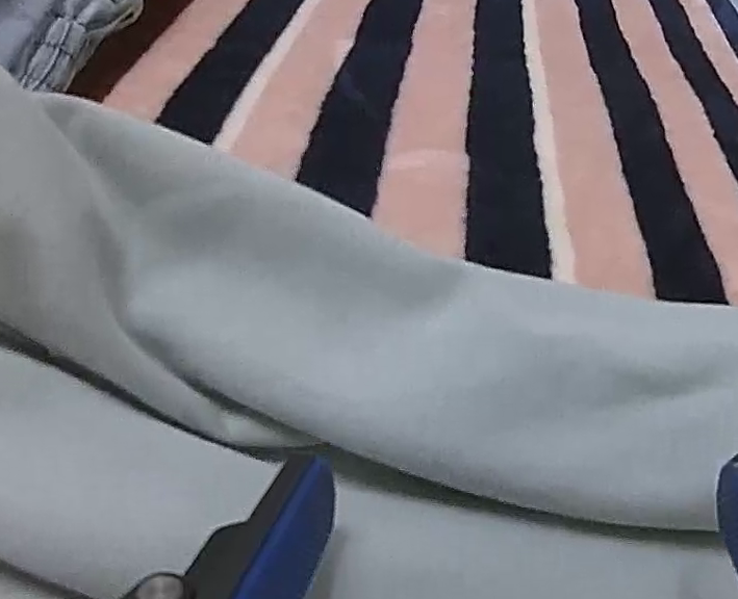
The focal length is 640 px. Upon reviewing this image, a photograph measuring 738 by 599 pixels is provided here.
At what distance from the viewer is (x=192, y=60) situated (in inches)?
11.75

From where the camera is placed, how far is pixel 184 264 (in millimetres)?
164

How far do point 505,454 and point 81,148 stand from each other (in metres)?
0.135

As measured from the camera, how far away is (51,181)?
0.146m

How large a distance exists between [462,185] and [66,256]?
15.9 centimetres

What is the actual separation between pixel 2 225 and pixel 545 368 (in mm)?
139

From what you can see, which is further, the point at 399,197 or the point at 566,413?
the point at 399,197

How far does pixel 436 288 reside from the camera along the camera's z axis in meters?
0.165

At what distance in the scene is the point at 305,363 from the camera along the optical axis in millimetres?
155

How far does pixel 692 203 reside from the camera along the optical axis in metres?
0.263

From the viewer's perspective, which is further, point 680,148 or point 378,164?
point 680,148

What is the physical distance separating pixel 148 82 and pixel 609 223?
0.222 meters

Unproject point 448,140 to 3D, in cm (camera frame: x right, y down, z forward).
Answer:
(3.3, -6.9, 27.1)

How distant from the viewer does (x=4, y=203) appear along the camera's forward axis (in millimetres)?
136

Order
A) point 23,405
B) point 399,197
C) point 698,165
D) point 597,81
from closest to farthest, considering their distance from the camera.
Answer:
point 23,405 < point 399,197 < point 698,165 < point 597,81

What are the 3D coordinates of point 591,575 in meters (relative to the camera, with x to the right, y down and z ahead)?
(0.050, 0.067, 0.135)

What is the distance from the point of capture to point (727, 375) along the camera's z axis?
0.154 metres
